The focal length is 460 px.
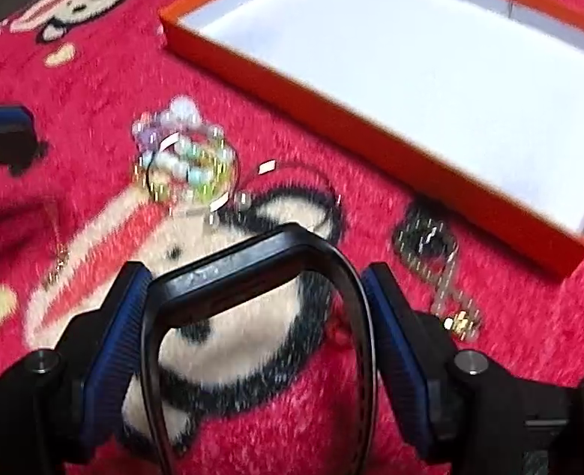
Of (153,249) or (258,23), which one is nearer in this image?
(153,249)

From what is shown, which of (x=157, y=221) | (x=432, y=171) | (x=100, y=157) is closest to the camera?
(x=432, y=171)

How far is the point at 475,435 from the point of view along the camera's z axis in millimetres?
61

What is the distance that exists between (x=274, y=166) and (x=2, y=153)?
13.2 centimetres

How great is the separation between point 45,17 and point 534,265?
1.542ft

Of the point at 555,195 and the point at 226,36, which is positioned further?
the point at 226,36

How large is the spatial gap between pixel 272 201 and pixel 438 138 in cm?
9.5

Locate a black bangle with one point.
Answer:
[259, 342]

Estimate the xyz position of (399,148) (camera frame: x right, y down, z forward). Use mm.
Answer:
(49, -39, 201)

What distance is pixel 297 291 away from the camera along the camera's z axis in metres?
0.19

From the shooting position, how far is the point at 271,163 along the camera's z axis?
0.23 meters

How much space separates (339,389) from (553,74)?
0.769ft

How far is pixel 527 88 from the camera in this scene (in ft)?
0.81

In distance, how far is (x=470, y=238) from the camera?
0.20 metres

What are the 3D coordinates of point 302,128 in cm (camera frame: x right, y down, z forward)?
(0.6, -5.9, 24.7)

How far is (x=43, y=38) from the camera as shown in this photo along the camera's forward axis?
35.3 centimetres

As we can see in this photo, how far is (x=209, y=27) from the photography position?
31.6 centimetres

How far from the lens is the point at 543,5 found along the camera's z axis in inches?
10.29
